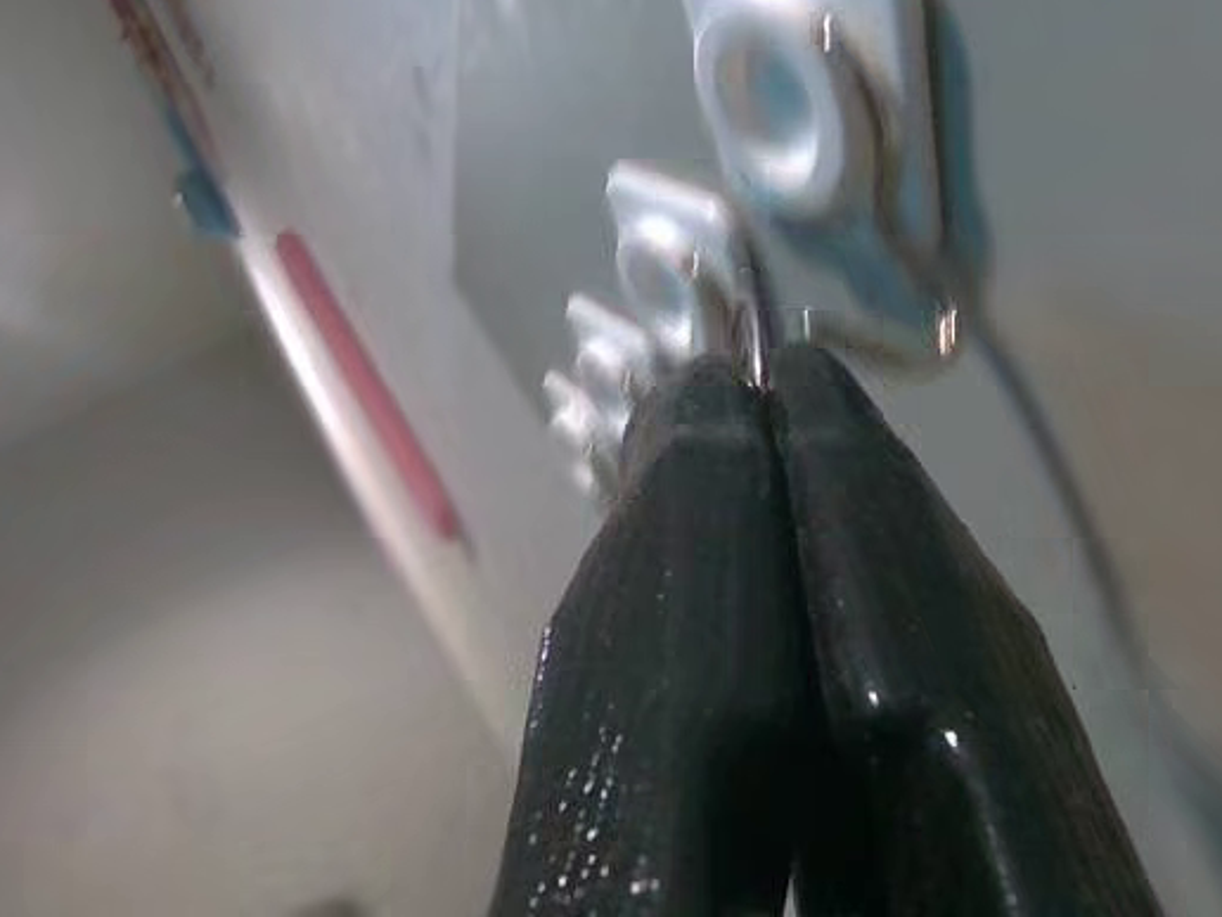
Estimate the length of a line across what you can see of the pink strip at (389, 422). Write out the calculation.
True span ≈ 28.5 cm
Opposite edges: (281, 235), (455, 537)
Span in pixels = √((455 − 281)² + (537 − 235)²) = 349 px
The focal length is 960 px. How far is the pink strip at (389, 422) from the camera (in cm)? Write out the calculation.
Depth = focal length × true span / span in pixels = 960 × 28.5 / 349 = 78.4 cm
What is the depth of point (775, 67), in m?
0.131
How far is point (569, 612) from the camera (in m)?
0.066
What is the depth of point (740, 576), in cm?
6.4
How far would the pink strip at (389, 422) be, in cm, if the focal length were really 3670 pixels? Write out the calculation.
Depth = focal length × true span / span in pixels = 3670 × 28.5 / 349 = 299.7 cm
